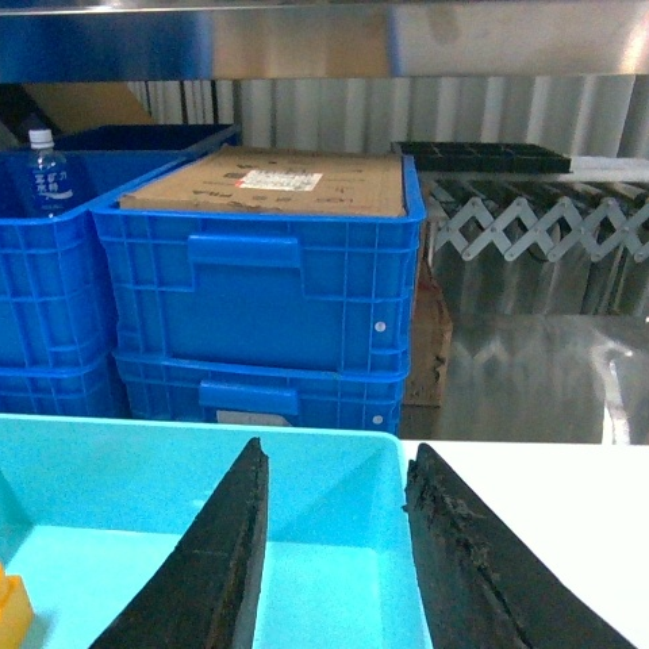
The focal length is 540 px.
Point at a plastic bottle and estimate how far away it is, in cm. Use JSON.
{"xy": [42, 171], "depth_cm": 78.1}
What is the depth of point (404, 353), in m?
0.555
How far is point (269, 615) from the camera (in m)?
0.355
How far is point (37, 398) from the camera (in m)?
0.572
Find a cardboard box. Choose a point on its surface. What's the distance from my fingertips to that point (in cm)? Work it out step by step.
Where the fingertips would meet: pixel (336, 460), depth: about 10.1 cm
Cardboard box: pixel (272, 181), depth: about 66.3 cm
Forward = object depth - fingertip depth = 66.3 - 10.1 = 56.2 cm
Right of the fingertips: about -2.9 cm
Down from the fingertips: about -21.5 cm
Total distance = sqrt(forward^2 + right^2 + down^2) = sqrt(56.2^2 + (-2.9)^2 + (-21.5)^2) = 60.2 cm
